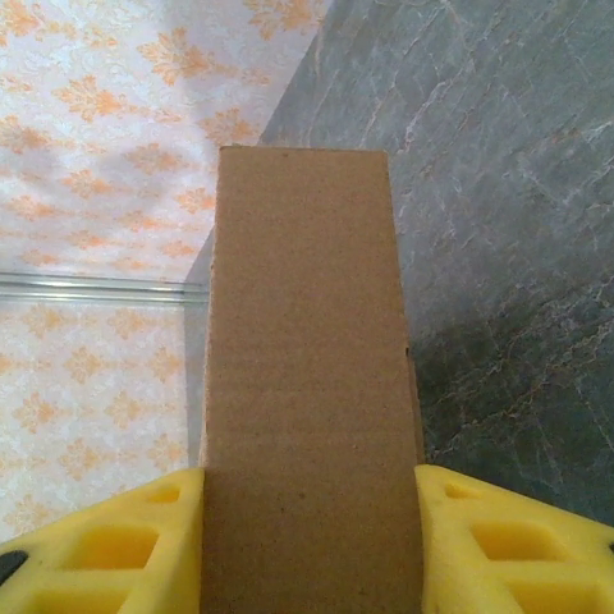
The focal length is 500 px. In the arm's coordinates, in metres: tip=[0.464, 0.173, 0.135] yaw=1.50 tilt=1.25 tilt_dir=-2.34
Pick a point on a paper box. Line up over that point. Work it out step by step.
Paper box: pixel (305, 360)
Spot straight below the gripper: (314, 490)
Gap right in the image ≈ 0.001 m
Gap up in the image ≈ 0.024 m
Image right, in the arm's axes = (cos(yaw), sin(yaw)) = (cos(1.50), sin(1.50)) = (0.071, 0.997)
Image up, in the arm's axes = (-sin(yaw), cos(yaw)) = (-0.997, 0.071)
Move = gap right * image right + gap up * image up = 0.001 * (0.071, 0.997) + 0.024 * (-0.997, 0.071) = (-0.024, 0.003) m
Goal = tip + move = (0.464, 0.173) + (-0.024, 0.003) = (0.440, 0.176) m
Length of the move = sqrt((-0.024)^2 + 0.003^2) = 0.024 m
Lined up before moving (within 0.02 m)? 0.024 >= 0.02, so no
